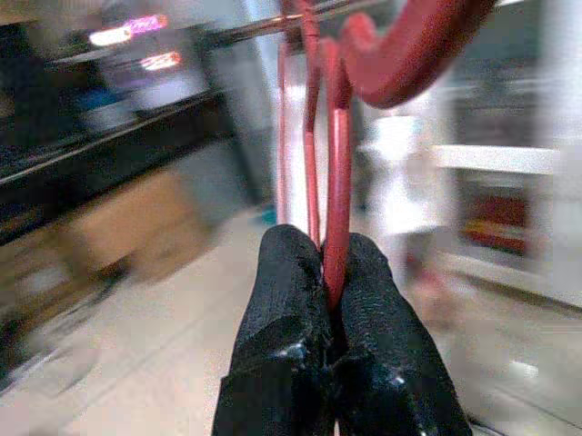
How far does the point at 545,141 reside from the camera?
0.86 meters

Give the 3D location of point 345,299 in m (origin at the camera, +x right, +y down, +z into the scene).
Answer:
(0.011, 0.016, 0.069)

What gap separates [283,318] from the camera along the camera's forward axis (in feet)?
0.20

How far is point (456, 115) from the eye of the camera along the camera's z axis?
94.9 cm

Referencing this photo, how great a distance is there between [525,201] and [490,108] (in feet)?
0.85

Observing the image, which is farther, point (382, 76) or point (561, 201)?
point (561, 201)

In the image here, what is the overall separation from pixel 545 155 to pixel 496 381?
0.55 metres

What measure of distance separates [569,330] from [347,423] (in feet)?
3.82

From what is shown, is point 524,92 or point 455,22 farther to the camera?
point 524,92

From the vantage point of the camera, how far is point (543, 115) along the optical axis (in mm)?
852

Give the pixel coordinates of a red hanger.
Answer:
(339, 136)

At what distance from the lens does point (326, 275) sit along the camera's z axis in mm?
72

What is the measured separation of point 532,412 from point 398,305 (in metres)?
1.01

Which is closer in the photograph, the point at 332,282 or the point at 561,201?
the point at 332,282

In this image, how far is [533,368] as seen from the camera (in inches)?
35.03

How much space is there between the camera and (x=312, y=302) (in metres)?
0.07

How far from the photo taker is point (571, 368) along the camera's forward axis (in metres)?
0.88

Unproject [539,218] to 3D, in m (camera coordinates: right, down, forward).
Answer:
(0.634, 0.005, 0.928)
